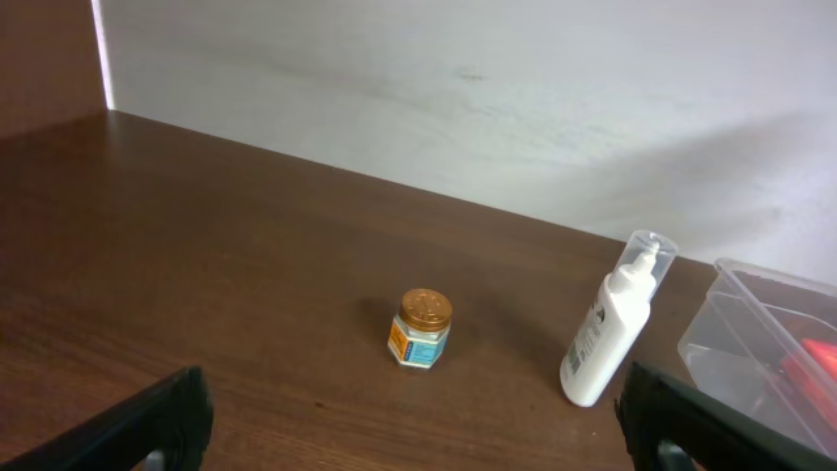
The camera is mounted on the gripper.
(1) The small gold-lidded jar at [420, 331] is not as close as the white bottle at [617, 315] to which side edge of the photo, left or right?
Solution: right
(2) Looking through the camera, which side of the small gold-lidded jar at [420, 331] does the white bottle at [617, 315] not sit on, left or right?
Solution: left
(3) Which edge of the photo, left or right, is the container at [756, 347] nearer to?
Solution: right
